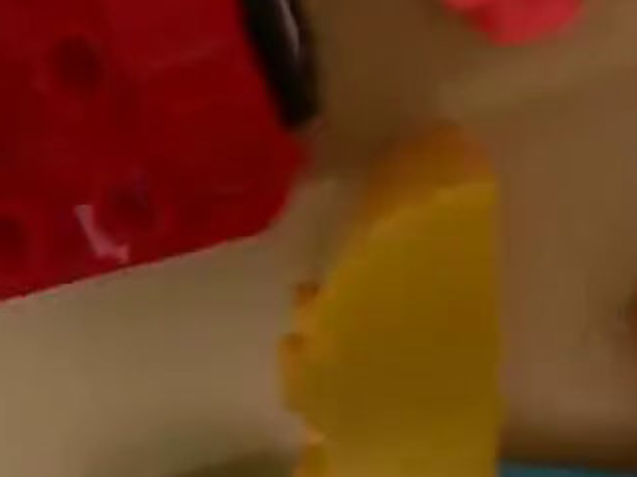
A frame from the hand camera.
**Question:** How far back from the lens is the curved yellow block at pixel (415, 407)? I need it in millimeters. No need to be exact. Format: JSON
**Answer:** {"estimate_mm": 88}

**Question:** How far back from the lens is the surface at (509, 26)? I need it in millimeters. No need to be exact. Format: JSON
**Answer:** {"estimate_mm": 78}

**Question:** How far back from the lens is the surface at (91, 198)? I need it in millimeters. No need to be exact. Format: JSON
**Answer:** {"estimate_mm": 91}

**Question:** How far back from the lens is the surface at (263, 111)? I need it in millimeters. No need to be exact. Format: JSON
**Answer:** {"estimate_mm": 84}

**Question:** How far back from the lens is the surface at (497, 290)? I need it in millimeters. No need to be exact. Format: JSON
**Answer:** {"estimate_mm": 83}

**Question:** How far back from the lens is the surface at (559, 129)? I need it in millimeters. No need to be exact. Format: JSON
**Answer:** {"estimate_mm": 106}

**Question:** So how far away from us is the surface at (182, 330) in this picture? I need it in millimeters. No need to be exact. Format: JSON
**Answer:** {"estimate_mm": 120}

